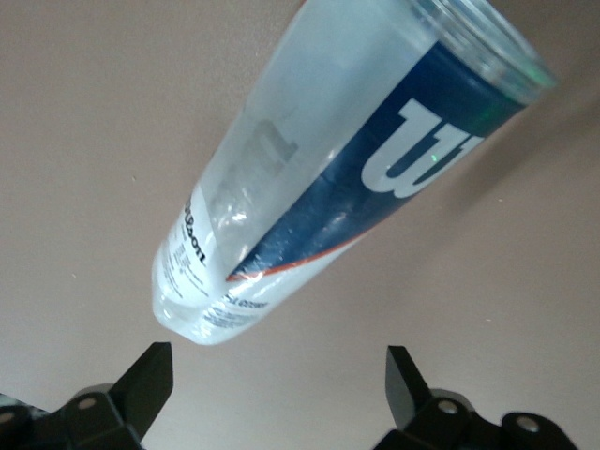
Give the depth of point 67,185 relative to the camera.
About 10.1 inches.

Tell me the distance from the viewpoint to point 377,253.
I'd say 9.2 inches.

Could you tell me how far apart point 91,134 and point 431,215 really are?
Close to 8.2 inches.

